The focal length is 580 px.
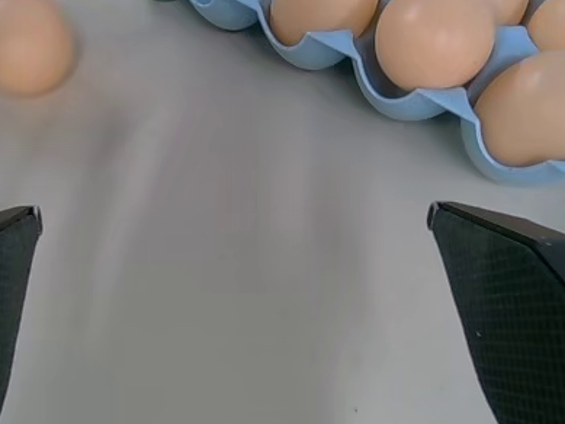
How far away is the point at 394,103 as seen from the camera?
0.22 meters

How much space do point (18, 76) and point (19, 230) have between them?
0.15m

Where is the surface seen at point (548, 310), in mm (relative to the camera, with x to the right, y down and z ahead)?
(32, 12, 75)

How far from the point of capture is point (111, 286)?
185 millimetres

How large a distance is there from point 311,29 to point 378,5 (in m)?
0.03

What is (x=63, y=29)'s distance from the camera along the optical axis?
225 mm

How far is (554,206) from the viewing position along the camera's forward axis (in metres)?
0.23

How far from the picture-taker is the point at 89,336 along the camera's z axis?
0.17 metres

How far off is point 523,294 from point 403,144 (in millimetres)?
166

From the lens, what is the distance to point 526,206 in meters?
0.23

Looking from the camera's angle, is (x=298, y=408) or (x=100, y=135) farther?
(x=100, y=135)

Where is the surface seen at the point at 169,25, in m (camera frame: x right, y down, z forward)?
(-0.056, -0.093, 0.275)

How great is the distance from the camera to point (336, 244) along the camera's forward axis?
0.20 meters

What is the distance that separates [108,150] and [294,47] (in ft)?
0.28

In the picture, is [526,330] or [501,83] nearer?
[526,330]

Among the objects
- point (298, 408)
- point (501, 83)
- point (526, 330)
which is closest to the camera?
point (526, 330)

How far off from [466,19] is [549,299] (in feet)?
0.53

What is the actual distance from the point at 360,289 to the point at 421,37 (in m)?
0.09

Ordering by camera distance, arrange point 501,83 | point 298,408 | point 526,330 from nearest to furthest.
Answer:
1. point 526,330
2. point 298,408
3. point 501,83

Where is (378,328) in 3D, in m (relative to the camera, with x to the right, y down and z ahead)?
(0.029, 0.036, 0.186)

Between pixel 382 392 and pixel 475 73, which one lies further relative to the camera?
pixel 475 73

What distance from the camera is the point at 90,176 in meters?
0.21

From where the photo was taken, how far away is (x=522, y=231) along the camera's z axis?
0.08 metres
